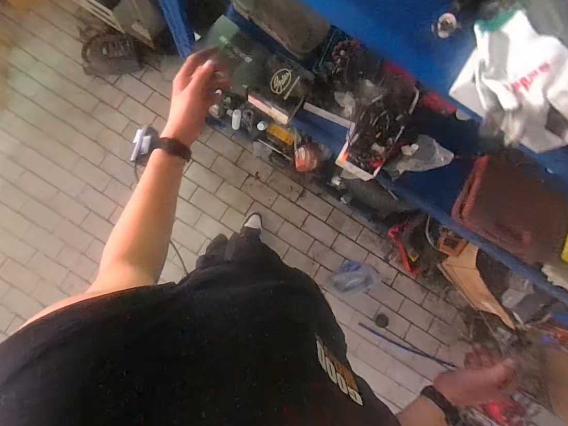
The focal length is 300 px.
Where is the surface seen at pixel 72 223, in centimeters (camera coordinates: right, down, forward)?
(-110.3, 5.4, 150.5)

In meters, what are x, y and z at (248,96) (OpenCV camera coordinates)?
(-0.114, -0.369, 0.924)

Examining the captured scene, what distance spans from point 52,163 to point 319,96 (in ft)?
4.64

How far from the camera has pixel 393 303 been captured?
1.78 meters

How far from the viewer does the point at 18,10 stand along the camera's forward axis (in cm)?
149.0

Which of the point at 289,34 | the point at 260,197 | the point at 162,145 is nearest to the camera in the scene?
the point at 162,145

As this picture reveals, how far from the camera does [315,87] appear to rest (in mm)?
991

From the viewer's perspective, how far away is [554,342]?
1579 millimetres

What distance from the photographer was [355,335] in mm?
1764

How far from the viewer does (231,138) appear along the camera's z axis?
5.415ft

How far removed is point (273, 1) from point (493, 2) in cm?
67.4

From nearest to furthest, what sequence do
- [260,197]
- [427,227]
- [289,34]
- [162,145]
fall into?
[162,145]
[289,34]
[427,227]
[260,197]

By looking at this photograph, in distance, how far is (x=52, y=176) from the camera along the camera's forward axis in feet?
4.84

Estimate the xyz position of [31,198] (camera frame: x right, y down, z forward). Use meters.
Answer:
(-1.312, -0.077, 1.479)

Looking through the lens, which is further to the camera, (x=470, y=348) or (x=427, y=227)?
(x=470, y=348)

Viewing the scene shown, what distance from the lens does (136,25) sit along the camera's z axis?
1345 mm

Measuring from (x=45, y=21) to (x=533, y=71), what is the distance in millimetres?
2243

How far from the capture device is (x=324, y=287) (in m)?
1.74

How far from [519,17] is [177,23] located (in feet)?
2.70

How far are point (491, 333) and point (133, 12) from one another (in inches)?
98.45

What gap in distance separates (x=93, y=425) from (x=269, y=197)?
1480 millimetres

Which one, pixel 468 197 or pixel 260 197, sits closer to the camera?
pixel 468 197

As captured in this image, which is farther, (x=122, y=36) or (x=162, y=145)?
(x=122, y=36)
